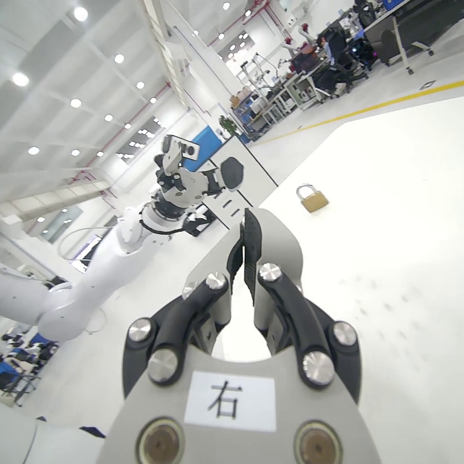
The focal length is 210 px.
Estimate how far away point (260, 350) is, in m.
0.284
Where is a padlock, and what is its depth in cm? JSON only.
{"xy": [316, 201], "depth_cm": 41.1}
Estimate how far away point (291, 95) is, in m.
5.128
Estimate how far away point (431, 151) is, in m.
0.303
